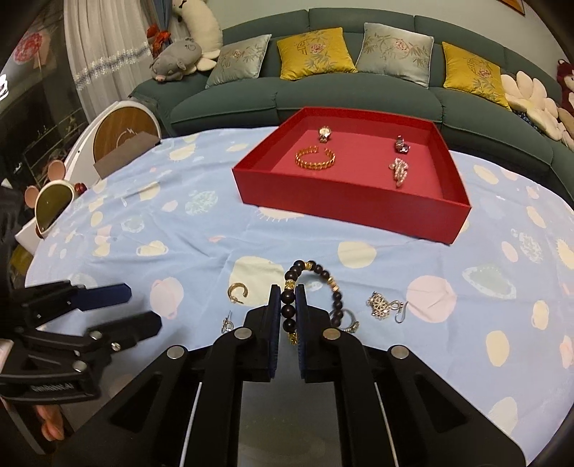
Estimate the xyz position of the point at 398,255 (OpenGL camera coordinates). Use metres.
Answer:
(0.100, -0.020, -0.181)

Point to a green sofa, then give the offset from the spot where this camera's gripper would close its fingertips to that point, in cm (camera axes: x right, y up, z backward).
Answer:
[322, 97], offset (14.1, 58.3, -63.3)

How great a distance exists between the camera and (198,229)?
241mm

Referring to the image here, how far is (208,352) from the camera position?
69 millimetres

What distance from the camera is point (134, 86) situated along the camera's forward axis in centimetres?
102.9

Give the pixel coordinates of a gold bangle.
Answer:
(316, 160)

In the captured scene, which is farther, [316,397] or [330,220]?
[330,220]

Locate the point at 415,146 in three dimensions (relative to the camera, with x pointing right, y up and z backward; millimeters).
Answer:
(221, 149, -312)

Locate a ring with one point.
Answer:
(352, 327)

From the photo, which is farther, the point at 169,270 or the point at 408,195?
the point at 169,270

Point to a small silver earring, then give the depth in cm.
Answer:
(226, 323), 16.1 cm

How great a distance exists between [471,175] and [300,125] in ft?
1.00

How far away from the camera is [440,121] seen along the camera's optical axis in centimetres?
62.3

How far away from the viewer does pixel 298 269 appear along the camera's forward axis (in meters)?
0.16

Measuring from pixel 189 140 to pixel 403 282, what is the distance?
512 mm

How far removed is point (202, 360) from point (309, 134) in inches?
15.38

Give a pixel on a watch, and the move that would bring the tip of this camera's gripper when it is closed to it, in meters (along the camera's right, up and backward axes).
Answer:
[324,132], offset (0.062, 0.205, -0.212)

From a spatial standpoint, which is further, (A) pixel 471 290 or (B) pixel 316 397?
(A) pixel 471 290

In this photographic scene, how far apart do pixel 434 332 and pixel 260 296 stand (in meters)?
0.14

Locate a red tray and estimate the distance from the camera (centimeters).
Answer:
[344, 200], 19.6 centimeters

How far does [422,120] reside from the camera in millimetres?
286

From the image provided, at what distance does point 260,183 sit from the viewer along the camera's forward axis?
222mm

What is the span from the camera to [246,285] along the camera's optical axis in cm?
18.3
